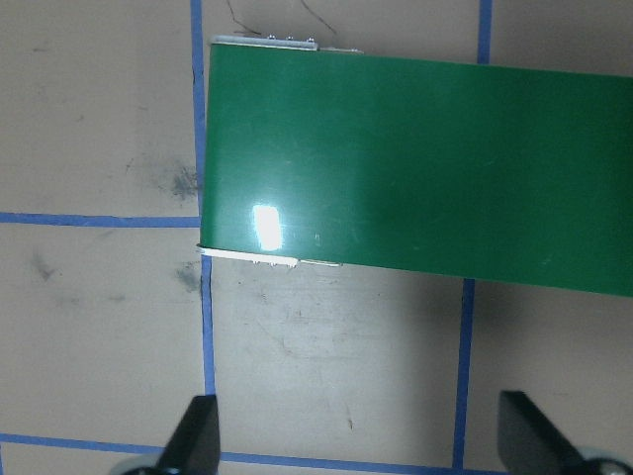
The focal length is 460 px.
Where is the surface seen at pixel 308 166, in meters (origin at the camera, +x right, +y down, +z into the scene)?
(-0.010, -0.053, 0.347)

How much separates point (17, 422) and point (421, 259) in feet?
1.521

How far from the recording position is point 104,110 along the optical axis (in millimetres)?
425

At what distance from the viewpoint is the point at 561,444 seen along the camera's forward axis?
0.112 metres

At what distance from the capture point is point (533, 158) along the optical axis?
33.2cm

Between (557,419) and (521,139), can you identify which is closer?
(521,139)

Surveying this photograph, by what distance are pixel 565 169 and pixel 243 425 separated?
0.373m

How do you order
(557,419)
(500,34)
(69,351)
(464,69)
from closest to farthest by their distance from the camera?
(464,69), (500,34), (557,419), (69,351)

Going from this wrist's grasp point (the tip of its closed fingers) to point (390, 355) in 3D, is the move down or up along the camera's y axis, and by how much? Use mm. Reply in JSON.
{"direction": "down", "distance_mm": 54}

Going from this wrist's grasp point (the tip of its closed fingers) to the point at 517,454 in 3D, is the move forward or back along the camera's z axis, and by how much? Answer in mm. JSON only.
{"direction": "back", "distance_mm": 29}

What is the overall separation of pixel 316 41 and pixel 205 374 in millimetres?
332

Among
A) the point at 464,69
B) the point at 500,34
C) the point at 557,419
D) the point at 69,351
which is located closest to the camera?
the point at 464,69

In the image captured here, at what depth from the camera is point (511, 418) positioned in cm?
13.5

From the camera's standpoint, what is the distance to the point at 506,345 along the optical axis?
1.382 feet

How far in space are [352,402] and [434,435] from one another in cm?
8.5

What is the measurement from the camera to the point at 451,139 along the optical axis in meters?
0.335

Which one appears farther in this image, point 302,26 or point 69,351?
point 69,351

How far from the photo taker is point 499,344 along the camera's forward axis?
422mm

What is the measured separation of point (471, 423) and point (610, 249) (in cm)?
20.8

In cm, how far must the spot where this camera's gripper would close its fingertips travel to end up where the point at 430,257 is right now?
20.4

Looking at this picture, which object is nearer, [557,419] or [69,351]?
[557,419]

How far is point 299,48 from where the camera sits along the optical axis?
333 millimetres

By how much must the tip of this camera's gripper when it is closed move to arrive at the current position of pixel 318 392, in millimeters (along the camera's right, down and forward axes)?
(-14, 94, 287)

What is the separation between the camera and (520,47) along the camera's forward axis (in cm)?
38.0

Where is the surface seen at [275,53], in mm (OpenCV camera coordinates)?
(-33, -134, 335)

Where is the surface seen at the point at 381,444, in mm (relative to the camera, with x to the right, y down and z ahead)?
(59, 205, 449)

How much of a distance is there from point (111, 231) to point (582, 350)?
0.454 metres
